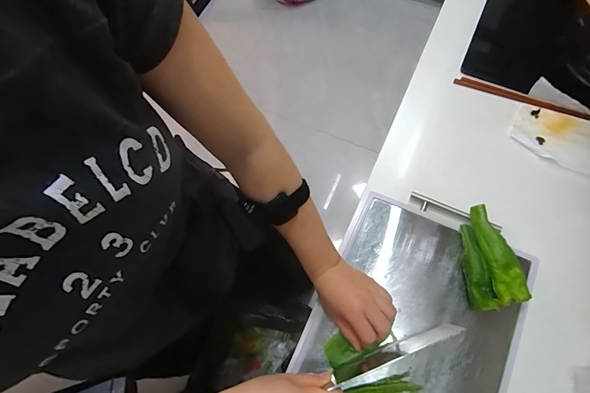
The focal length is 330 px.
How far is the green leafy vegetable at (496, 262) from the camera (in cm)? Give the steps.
Edge pixels: (479, 204), (502, 306)
Real span ≈ 15.5 cm
Span in the image = √((502 − 479)² + (306 − 204)²) = 105 px
Distance from the camera = focal length × real span / span in the image = 330 × 15.5 / 105 = 48.7 cm
